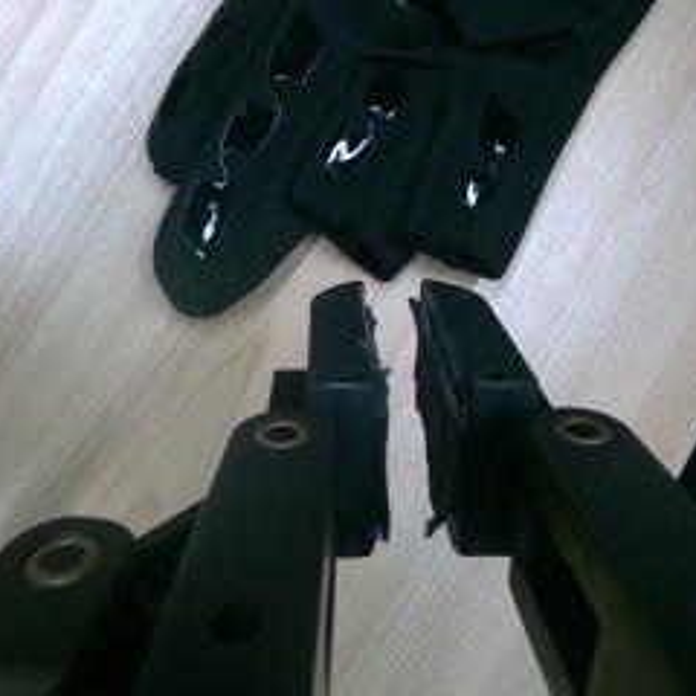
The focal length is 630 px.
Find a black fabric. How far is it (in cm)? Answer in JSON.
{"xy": [366, 120], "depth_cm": 16.1}
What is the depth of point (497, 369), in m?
0.087
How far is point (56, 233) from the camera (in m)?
0.159
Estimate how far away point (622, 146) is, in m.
0.185
